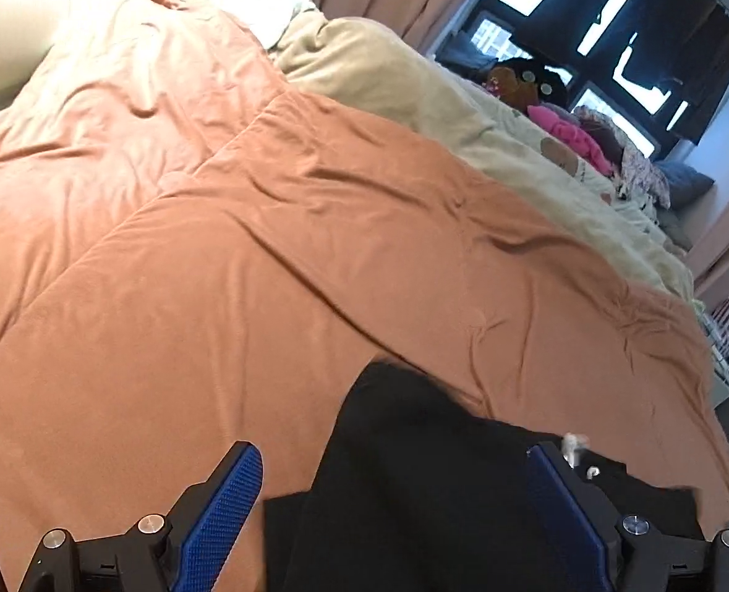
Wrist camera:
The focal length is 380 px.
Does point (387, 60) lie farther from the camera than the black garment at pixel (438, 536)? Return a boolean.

true

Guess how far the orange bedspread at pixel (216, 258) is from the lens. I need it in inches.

13.1 inches

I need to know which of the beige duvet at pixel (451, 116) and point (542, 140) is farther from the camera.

point (542, 140)

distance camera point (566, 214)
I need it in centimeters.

81.9 centimeters

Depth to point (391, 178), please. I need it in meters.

0.595 meters

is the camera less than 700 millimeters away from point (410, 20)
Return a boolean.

false

